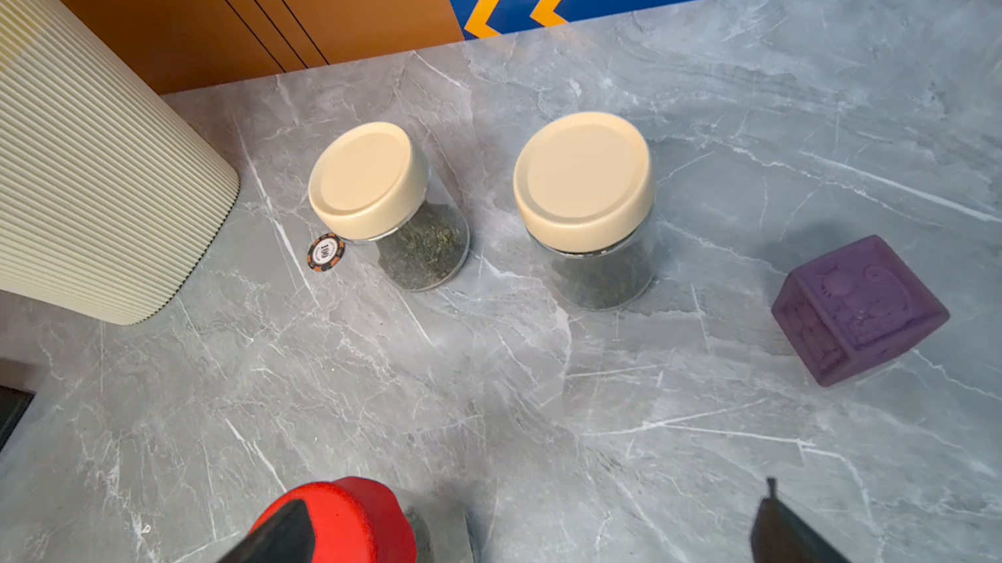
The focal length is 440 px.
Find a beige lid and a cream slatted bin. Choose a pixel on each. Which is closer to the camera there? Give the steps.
Beige lid: at (582, 168), depth ≈ 25.8 cm
Cream slatted bin: at (72, 193), depth ≈ 37.1 cm
Compare the depths: 25.8 < 37.1
Closer to the camera: beige lid
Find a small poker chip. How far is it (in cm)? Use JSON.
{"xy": [318, 256], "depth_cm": 43.7}
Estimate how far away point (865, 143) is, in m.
0.343
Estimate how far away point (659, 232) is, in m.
0.355
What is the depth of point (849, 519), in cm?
24.7
